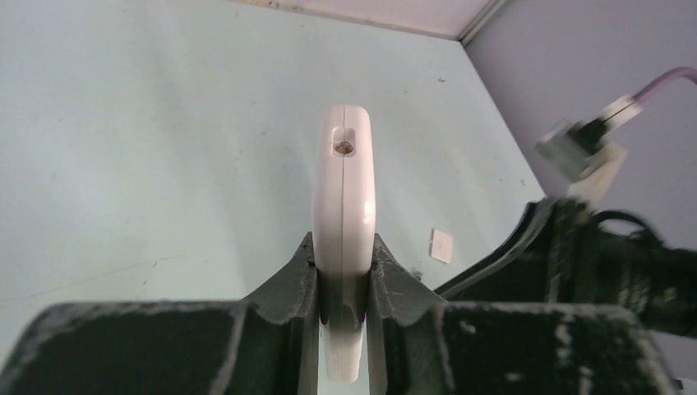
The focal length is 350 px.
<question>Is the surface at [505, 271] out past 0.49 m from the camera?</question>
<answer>No</answer>
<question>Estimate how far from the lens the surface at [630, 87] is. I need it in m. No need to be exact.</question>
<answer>0.66 m</answer>
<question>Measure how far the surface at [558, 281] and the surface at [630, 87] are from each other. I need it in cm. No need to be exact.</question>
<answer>65 cm</answer>
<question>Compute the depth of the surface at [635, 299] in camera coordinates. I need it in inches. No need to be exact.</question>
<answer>8 in</answer>
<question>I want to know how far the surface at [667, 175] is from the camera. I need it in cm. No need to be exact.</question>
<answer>63 cm</answer>
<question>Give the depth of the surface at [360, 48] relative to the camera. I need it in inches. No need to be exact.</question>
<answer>26 in</answer>
